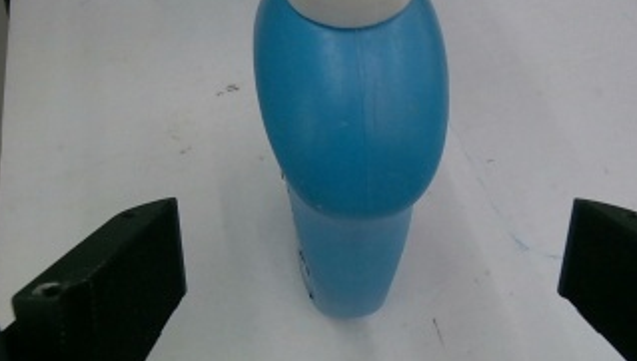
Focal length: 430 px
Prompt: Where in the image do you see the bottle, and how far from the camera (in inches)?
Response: (354, 144), 4 inches

